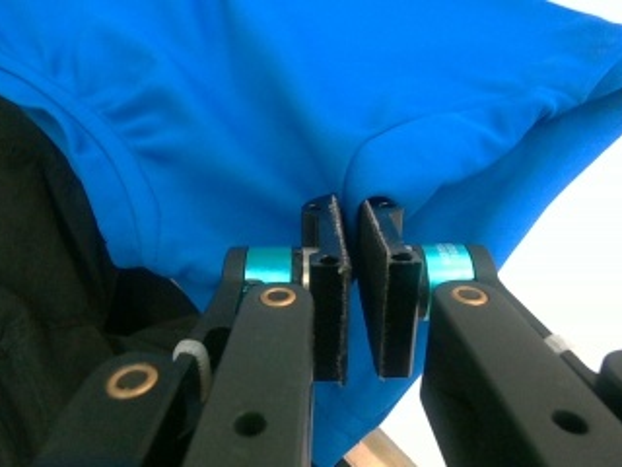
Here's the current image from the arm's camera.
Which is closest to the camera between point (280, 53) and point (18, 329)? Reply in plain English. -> That would be point (280, 53).
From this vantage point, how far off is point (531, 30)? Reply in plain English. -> Maybe 16.3 centimeters.
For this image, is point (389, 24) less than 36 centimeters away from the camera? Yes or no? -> Yes.
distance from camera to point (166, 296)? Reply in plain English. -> Close to 36.1 centimeters.
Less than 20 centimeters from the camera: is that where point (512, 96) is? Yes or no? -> Yes.
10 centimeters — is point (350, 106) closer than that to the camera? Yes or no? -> No.
